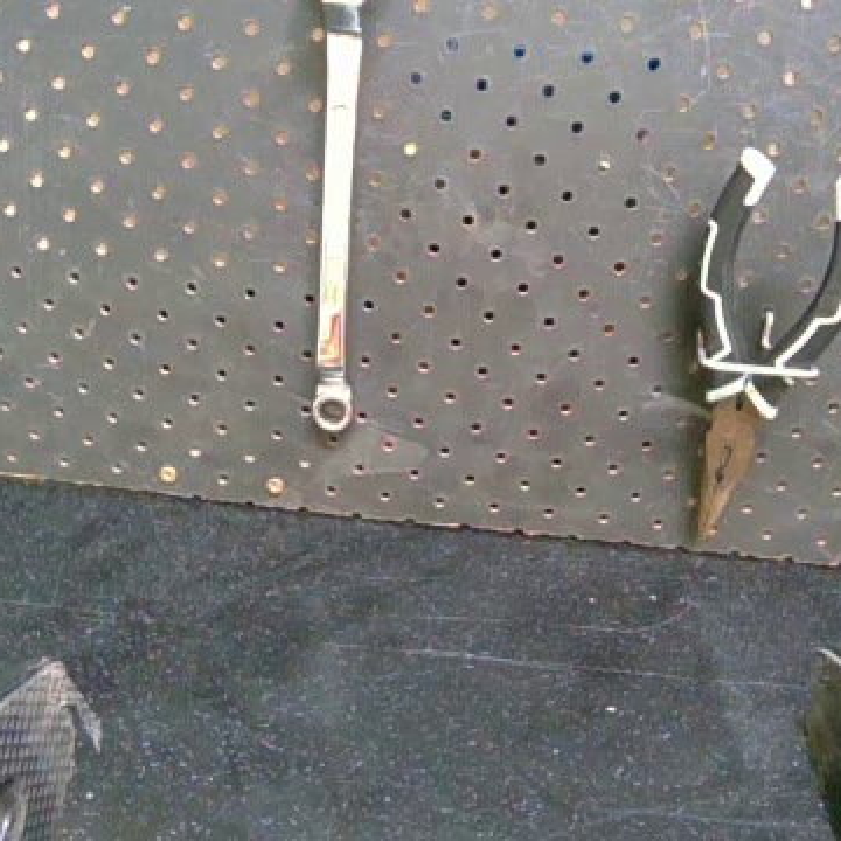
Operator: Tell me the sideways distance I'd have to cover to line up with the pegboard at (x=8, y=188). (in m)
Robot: left: 0.191 m
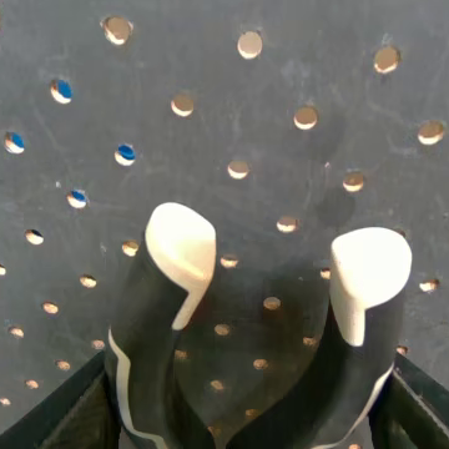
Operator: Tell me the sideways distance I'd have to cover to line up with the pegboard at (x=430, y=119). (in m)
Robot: right: 0.039 m
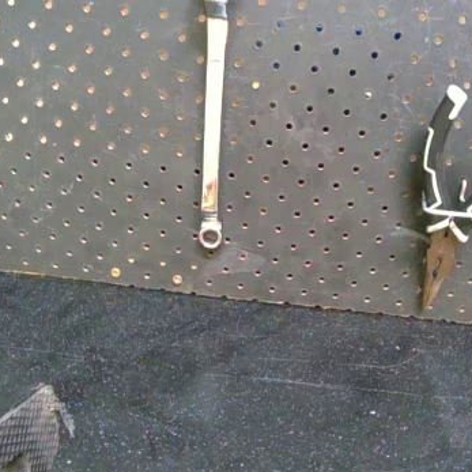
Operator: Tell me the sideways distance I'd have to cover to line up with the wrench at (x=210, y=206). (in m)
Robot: left: 0.053 m
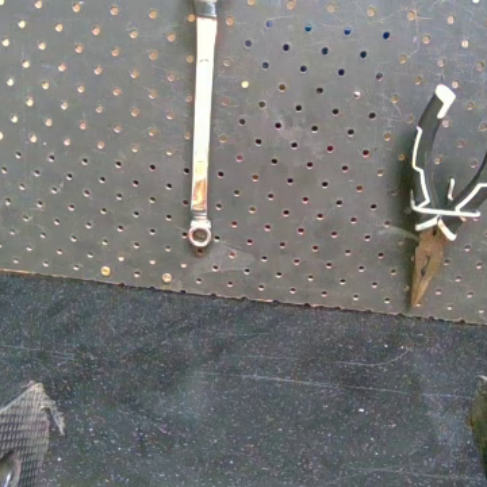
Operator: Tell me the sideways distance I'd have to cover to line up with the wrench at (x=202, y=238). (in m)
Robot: left: 0.053 m
